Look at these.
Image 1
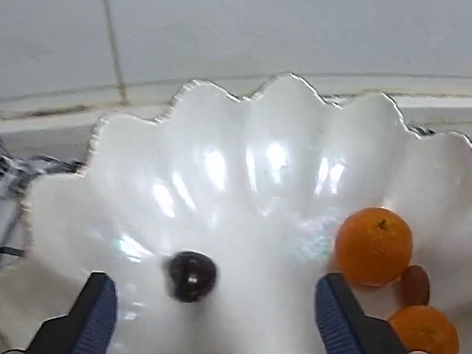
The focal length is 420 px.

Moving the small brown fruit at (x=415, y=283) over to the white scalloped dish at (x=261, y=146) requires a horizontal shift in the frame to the left.
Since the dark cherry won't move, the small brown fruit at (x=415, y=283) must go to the left in the image to meet it.
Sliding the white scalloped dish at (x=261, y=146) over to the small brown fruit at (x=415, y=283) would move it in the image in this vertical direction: down.
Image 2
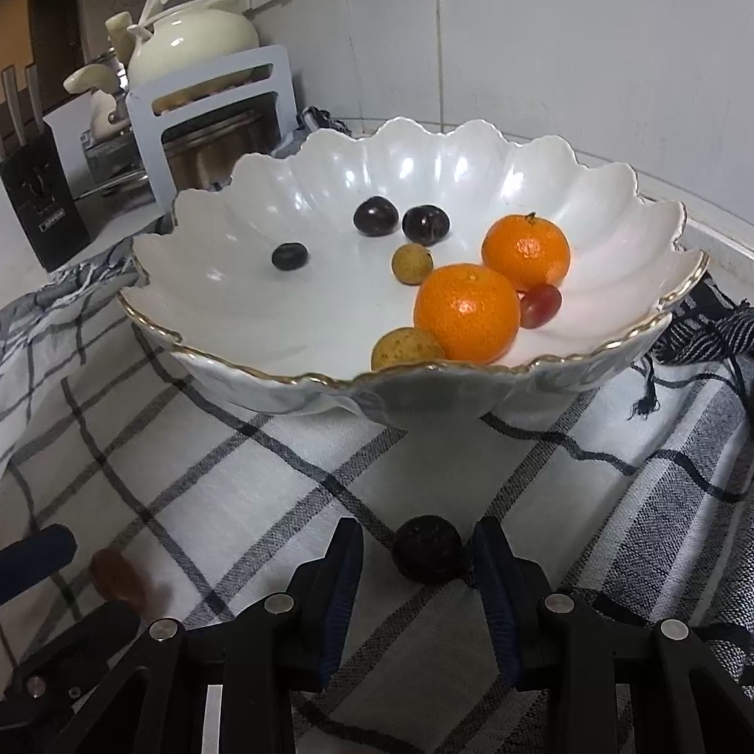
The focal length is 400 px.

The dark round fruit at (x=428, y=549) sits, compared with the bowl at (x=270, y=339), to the right in the photo.
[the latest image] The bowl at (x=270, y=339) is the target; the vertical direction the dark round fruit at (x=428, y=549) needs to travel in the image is up.
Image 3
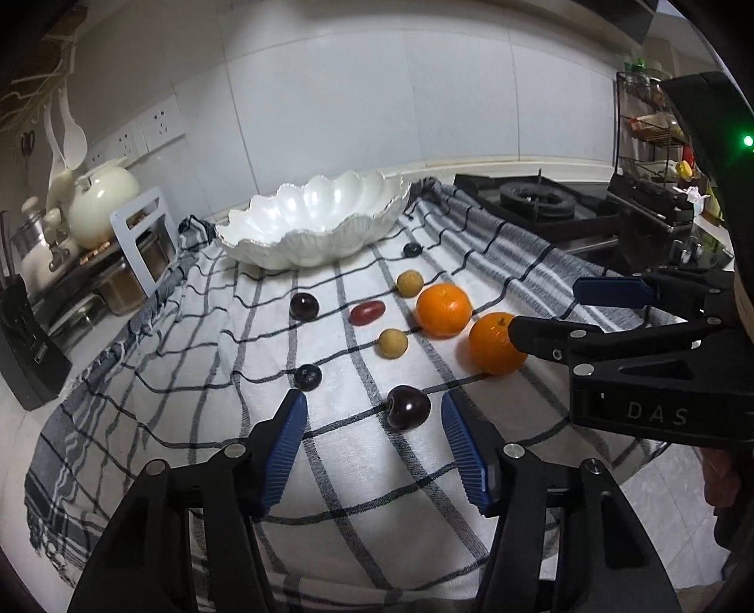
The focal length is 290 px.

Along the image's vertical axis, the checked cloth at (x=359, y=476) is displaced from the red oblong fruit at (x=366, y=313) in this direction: down.
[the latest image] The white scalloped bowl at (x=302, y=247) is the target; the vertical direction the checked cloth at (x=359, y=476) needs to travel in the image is up.
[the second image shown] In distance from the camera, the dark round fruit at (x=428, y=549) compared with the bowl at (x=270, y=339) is closer.
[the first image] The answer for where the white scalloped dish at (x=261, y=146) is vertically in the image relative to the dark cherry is up.
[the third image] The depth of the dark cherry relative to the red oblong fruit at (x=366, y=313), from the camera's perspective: closer.
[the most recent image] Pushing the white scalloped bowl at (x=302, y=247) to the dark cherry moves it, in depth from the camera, closer
